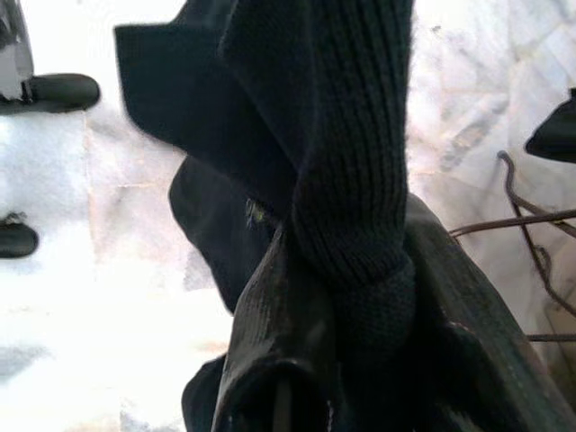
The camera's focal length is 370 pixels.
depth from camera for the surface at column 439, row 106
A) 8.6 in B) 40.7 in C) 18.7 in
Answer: B)
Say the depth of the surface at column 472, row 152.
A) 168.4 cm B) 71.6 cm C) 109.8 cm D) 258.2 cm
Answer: C)
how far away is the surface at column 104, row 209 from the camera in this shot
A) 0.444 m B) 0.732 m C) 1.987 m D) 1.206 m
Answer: B)
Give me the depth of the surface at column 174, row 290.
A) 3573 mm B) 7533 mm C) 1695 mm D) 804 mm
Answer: D)
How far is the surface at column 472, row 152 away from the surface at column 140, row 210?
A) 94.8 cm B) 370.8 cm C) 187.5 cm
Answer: A)
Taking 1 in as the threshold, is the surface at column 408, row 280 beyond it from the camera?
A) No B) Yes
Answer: B)
